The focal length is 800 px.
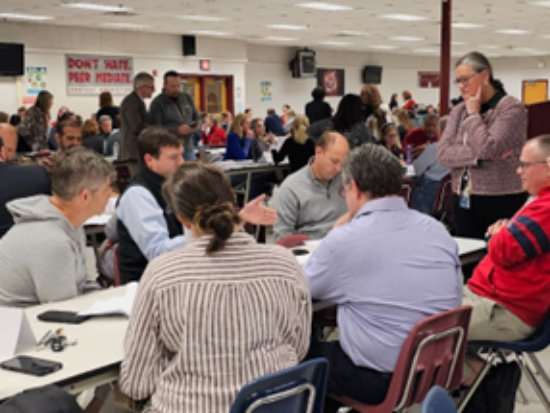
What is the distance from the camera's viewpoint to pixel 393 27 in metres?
14.6

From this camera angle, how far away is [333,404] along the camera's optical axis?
293 centimetres

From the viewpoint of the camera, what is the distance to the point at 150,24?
14.3 metres

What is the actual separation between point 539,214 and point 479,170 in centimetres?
175

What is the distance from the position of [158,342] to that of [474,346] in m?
1.58

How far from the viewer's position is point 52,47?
14.6m

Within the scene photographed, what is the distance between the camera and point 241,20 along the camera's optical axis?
13.5 meters

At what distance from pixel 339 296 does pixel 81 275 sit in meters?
1.02

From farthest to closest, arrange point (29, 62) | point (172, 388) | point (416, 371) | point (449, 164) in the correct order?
point (29, 62)
point (449, 164)
point (416, 371)
point (172, 388)

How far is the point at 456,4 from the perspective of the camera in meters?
11.3

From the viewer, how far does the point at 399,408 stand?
2600 millimetres

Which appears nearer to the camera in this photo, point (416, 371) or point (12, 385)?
point (12, 385)

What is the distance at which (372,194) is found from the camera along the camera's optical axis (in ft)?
9.33

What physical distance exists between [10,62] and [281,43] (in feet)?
22.6

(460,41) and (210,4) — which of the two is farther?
(460,41)

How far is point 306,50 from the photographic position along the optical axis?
64.5 ft

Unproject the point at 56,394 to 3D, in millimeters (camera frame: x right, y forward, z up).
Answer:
(-439, 1633, -380)

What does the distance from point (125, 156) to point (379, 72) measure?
15.5 m

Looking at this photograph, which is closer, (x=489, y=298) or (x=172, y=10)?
(x=489, y=298)

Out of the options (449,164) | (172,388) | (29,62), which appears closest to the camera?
(172,388)

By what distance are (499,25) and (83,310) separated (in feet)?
42.0

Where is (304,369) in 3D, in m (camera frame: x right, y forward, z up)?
(0.08, 2.14, -0.44)

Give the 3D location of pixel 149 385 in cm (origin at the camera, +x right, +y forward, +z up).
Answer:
(-34, 219, -49)
